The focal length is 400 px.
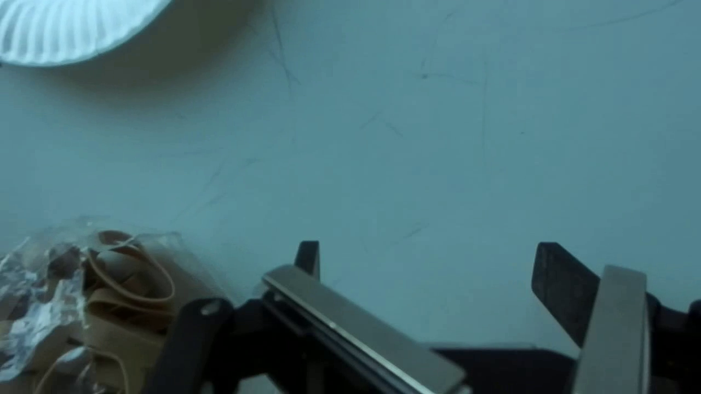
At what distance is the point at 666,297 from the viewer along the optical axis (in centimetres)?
19.2

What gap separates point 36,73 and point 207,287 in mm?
146

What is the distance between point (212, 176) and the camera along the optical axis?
0.702ft

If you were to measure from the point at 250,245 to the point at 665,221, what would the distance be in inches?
7.98

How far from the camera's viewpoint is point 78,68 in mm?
206

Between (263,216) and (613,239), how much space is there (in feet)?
0.564

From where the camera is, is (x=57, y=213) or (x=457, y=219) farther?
(x=57, y=213)

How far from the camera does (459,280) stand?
0.208 m

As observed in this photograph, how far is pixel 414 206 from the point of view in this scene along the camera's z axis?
19.9cm

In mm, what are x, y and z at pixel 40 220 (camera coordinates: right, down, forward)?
(-191, 13, 246)

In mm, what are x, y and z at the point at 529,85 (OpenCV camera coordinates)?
(75, -48, 171)

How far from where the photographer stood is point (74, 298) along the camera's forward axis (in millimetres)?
191

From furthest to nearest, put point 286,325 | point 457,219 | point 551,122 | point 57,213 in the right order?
point 57,213 → point 457,219 → point 551,122 → point 286,325

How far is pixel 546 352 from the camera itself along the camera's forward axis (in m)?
0.094

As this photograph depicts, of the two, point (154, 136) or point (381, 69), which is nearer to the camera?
point (381, 69)

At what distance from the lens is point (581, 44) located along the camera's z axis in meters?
0.162

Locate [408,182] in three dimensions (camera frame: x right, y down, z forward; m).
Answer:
(0.027, -0.008, 0.195)

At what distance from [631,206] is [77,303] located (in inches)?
10.17

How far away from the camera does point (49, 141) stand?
22.5 centimetres

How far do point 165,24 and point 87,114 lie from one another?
6.9cm

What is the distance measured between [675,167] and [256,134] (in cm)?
18.9

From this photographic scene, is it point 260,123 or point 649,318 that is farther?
point 260,123

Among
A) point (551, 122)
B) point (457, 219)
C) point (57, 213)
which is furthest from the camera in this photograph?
point (57, 213)
